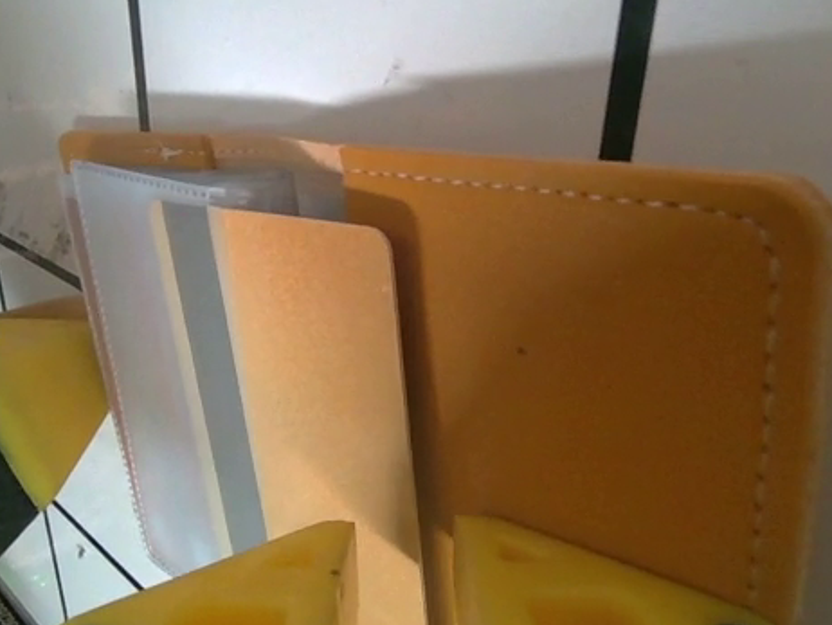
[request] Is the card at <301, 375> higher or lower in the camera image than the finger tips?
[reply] Higher
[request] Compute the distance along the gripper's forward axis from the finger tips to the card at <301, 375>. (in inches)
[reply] Approx. 0.7 inches
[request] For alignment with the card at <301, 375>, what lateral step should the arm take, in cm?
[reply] 1.5 centimeters to the left
